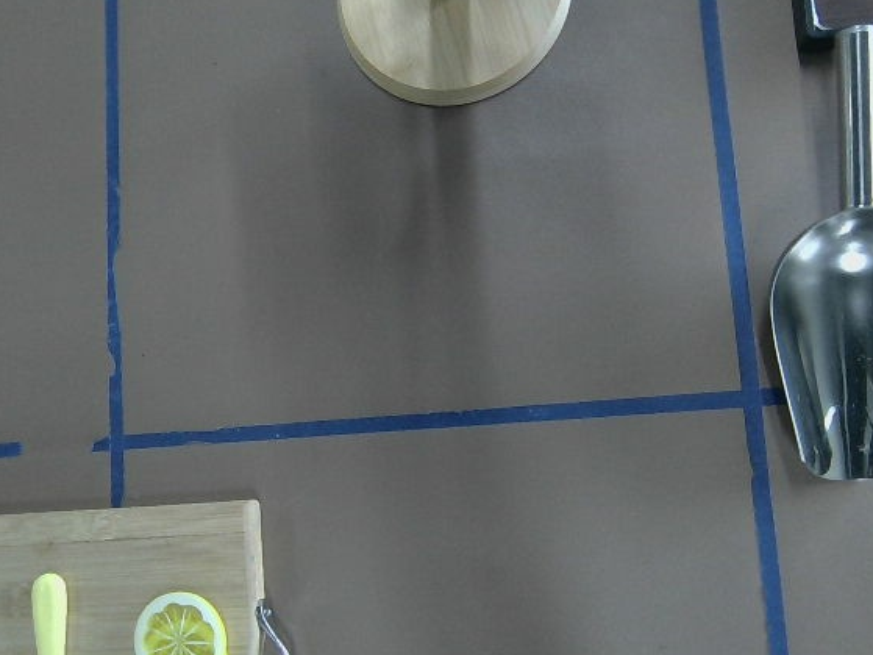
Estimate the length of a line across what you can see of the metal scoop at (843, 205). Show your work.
Actual span ≈ 23.8 cm
Endpoints: (843, 32), (843, 479)
Apparent span = 479 - 32 = 447 px
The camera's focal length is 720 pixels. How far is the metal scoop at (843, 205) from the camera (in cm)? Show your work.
Depth = focal length * actual span / apparent span = 720 * 23.8 / 447 = 38.3 cm
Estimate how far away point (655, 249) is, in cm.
43.6
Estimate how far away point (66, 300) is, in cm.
50.0
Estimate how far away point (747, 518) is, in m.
0.41
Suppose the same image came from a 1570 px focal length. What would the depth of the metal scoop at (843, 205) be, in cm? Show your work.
Depth = focal length * actual span / apparent span = 1570 * 23.8 / 447 = 83.6 cm
